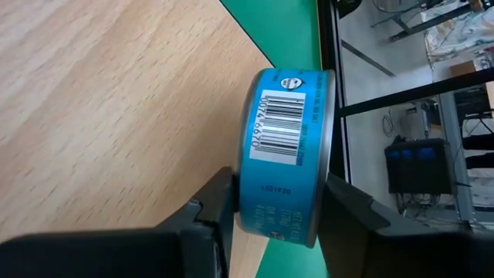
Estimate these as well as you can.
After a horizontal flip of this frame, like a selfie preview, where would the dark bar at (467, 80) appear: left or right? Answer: left
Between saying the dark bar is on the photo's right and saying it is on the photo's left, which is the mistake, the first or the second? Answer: the second
